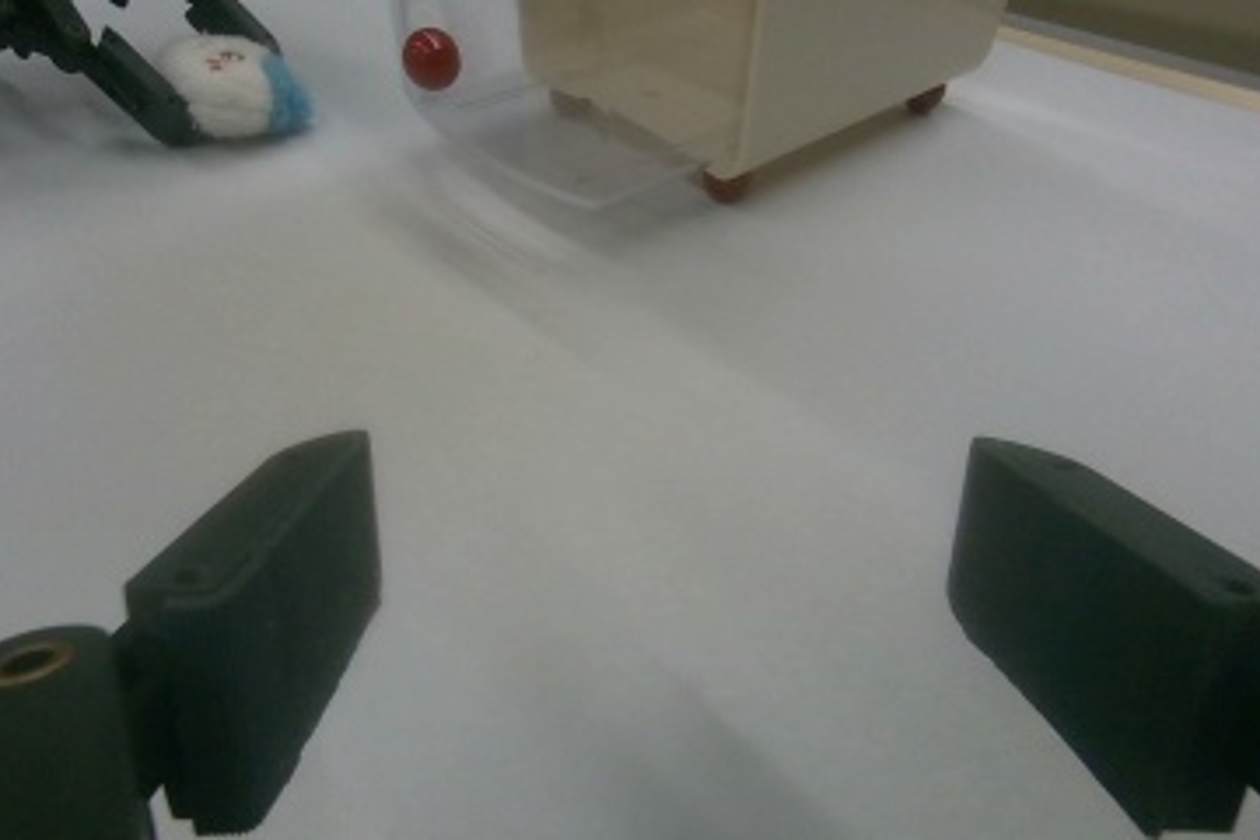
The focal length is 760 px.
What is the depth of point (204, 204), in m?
0.274
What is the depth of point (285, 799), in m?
0.134
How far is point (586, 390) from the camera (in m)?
0.208
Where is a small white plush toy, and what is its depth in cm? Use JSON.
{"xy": [225, 75], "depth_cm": 29.3}
